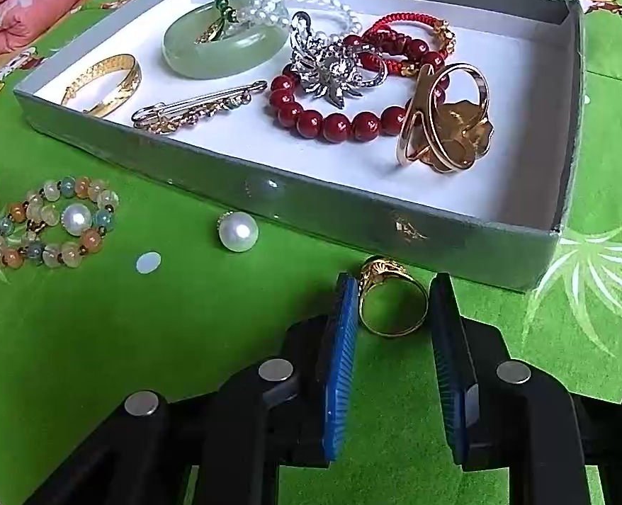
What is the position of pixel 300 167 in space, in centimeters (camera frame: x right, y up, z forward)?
(-0.4, 3.2, 16.4)

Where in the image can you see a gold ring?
[393,295]

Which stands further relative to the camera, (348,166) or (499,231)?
(348,166)

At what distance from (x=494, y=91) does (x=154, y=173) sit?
0.15 metres

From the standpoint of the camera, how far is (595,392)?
0.318 feet

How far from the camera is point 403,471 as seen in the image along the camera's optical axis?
0.323 ft

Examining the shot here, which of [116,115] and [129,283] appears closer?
[129,283]

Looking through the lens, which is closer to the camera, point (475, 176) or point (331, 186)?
point (331, 186)

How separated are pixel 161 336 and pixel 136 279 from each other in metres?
0.03

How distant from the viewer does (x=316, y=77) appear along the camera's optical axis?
0.19 metres

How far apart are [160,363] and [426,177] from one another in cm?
11.0

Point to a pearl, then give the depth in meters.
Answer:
(237, 231), 0.143 meters

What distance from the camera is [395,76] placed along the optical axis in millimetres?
189

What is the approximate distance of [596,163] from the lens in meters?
0.14

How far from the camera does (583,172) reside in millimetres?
142

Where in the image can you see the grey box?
[374, 221]

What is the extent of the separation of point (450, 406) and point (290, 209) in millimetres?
82

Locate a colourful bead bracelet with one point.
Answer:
(55, 224)

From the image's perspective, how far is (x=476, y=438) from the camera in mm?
65

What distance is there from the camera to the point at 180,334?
0.13 m

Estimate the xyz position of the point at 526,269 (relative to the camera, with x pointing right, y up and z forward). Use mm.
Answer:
(57, -6, 108)
